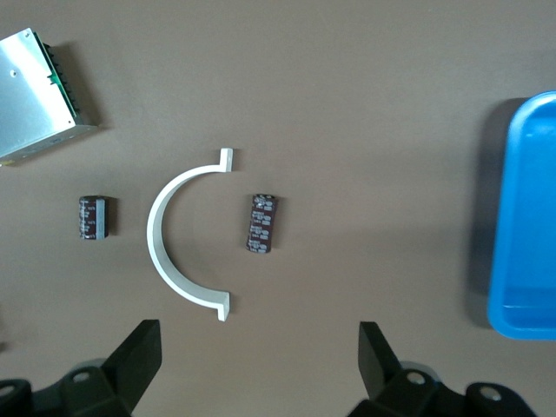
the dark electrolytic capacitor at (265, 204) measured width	24 mm
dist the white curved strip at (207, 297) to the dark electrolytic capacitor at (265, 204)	135 mm
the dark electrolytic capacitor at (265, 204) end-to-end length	63 mm
